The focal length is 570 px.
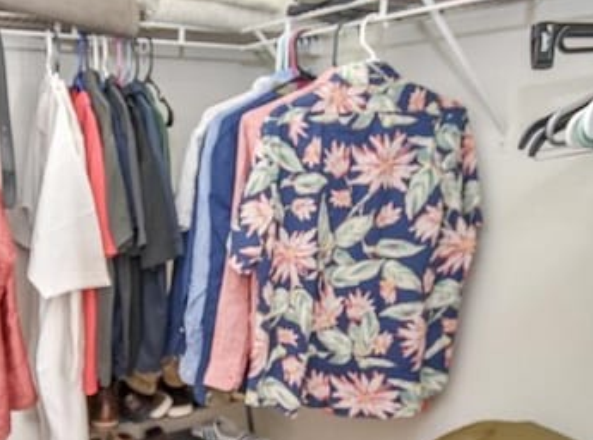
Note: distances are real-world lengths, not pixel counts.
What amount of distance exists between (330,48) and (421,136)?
2.04ft

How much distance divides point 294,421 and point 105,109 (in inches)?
50.3

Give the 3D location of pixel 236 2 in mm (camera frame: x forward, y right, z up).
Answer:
(1618, -174, 599)

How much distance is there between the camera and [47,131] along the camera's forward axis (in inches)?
52.4

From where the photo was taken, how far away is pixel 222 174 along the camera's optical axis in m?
1.30

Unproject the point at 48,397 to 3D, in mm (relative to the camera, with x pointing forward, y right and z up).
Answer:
(1396, -644, -463)

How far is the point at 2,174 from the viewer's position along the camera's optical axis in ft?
4.20

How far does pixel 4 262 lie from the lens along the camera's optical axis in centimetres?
123

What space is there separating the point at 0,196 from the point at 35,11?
1.47 ft

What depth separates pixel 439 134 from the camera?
1.32 meters

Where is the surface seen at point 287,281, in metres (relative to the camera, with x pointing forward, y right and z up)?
(1.24, -0.02, -0.13)

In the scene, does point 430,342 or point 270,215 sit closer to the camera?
point 270,215

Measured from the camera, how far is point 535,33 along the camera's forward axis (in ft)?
2.73

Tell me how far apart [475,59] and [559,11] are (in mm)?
202

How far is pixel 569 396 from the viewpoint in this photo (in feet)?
4.13

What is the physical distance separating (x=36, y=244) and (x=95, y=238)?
5.4 inches

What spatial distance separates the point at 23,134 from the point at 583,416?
1.54 meters

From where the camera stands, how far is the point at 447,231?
135cm

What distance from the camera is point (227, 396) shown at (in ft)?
5.98
